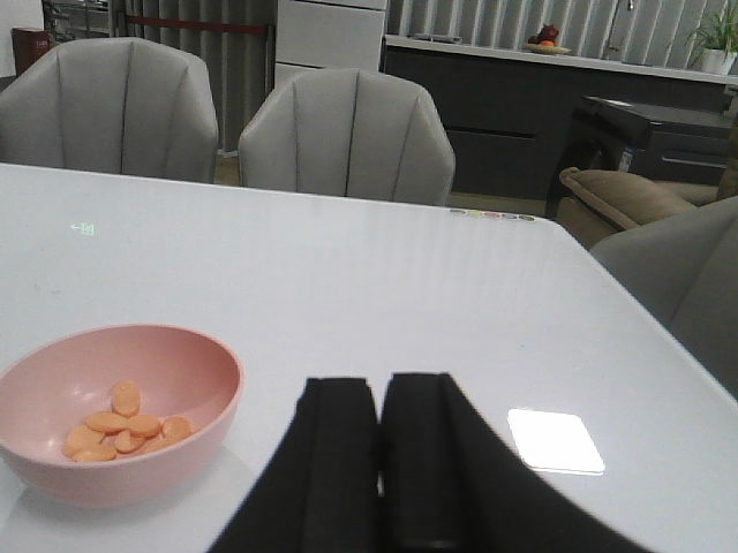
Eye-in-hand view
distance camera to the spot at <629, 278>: 0.746 m
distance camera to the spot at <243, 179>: 1.241 m
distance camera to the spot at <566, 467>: 0.393 m
